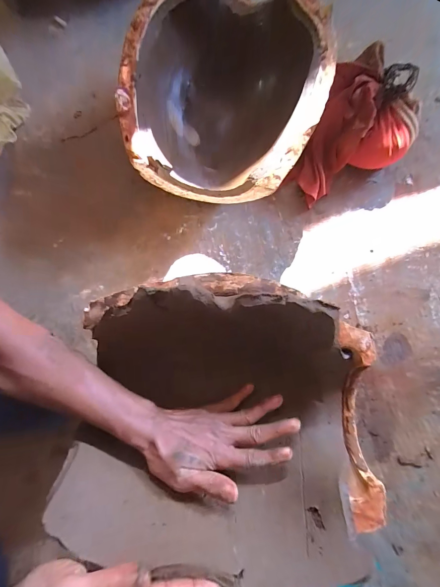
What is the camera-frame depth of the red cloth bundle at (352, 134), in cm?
47.3
